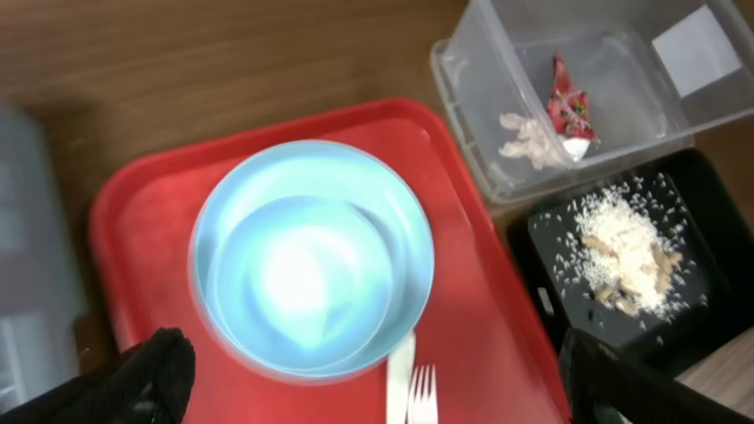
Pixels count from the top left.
In the camera view, which side of the red shiny candy wrapper, left or right, faces away from the gripper?
Answer:
right
Coming at the red shiny candy wrapper from the side nearest the gripper: is that from the left or right in the image?
Answer:
left
